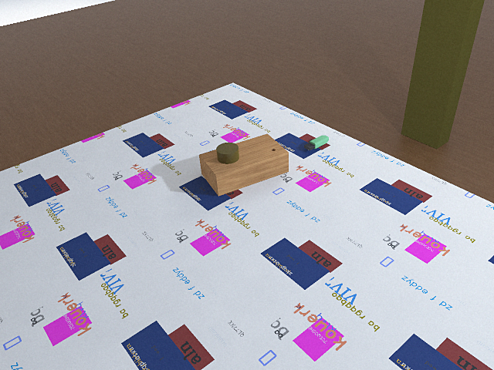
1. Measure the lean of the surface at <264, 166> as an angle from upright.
0 deg.
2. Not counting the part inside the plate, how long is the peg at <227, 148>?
16 mm.
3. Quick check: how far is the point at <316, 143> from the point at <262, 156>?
110 mm.
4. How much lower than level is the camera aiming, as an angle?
37 deg.
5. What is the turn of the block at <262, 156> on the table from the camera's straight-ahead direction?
66 deg.
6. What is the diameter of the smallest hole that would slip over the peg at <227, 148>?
31 mm.
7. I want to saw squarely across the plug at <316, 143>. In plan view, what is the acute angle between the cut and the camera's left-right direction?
54 deg.
